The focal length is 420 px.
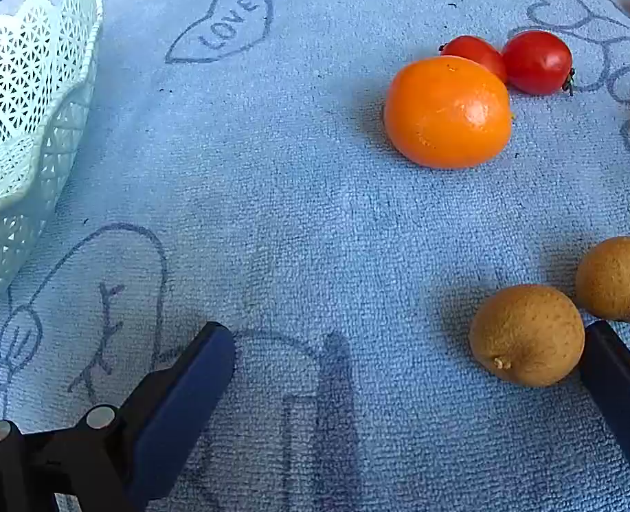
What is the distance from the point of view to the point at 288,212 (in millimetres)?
136

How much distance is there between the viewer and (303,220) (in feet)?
0.439

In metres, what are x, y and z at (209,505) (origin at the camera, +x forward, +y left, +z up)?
(0.094, 0.031, -0.065)

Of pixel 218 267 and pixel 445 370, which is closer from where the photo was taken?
pixel 445 370

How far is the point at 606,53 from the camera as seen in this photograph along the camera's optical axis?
148mm

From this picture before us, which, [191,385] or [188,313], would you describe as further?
[188,313]

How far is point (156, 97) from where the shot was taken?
0.180 meters

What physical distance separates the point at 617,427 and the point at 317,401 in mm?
73

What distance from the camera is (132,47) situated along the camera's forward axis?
0.686ft

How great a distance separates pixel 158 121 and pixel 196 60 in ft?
0.139

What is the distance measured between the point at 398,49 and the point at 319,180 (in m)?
0.079

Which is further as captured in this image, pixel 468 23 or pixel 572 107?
pixel 468 23

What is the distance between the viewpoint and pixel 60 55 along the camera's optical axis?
0.179m

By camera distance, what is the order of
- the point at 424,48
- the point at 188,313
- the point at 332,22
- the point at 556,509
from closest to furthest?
the point at 556,509 < the point at 188,313 < the point at 424,48 < the point at 332,22

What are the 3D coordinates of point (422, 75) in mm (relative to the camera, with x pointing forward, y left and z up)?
(114, -31, 53)

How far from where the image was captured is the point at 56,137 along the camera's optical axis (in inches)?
4.30

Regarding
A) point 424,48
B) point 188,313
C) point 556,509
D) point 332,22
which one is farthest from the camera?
point 332,22

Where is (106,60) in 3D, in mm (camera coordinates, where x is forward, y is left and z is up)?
(208, 128, 107)

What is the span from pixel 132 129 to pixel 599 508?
8.43 inches

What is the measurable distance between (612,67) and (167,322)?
0.210 meters

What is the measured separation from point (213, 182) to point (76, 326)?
2.83 inches

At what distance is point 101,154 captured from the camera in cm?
16.7

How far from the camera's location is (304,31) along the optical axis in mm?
187
